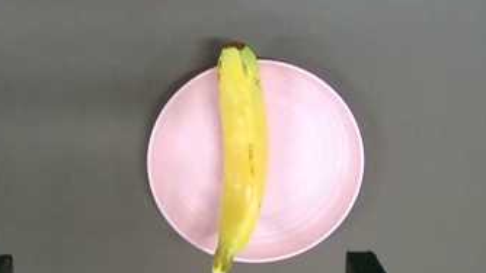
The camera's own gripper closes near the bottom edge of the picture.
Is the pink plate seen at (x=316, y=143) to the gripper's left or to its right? right
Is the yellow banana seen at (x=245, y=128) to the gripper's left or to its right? right
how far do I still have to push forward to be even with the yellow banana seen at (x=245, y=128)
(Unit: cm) 31.4 centimetres
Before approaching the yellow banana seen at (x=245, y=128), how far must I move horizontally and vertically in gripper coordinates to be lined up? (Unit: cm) 3.7 centimetres right; 3.6 centimetres down
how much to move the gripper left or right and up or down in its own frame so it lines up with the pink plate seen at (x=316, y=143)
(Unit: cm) 10.5 centimetres right; 5.9 centimetres down
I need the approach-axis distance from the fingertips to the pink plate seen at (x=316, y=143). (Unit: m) 0.351 metres
